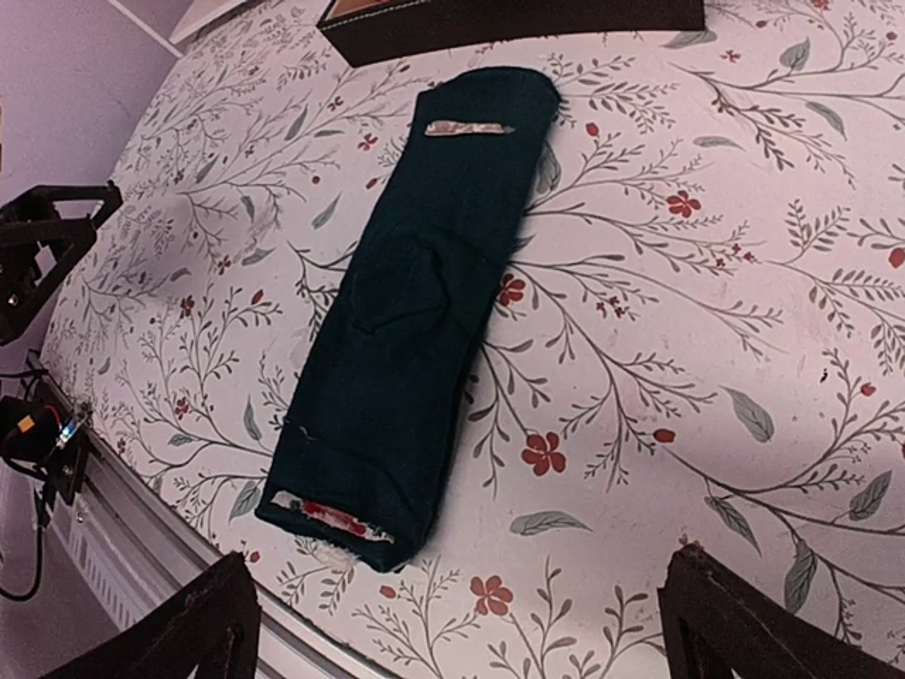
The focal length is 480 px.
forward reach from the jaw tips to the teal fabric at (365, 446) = 105mm.
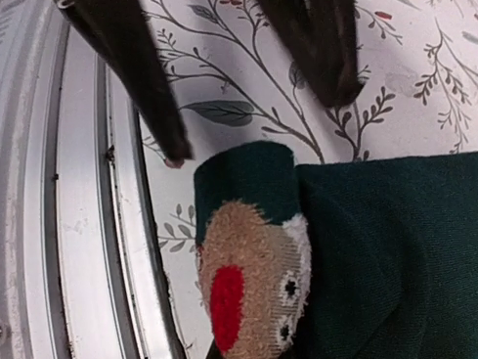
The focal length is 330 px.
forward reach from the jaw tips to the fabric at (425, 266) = 15mm.
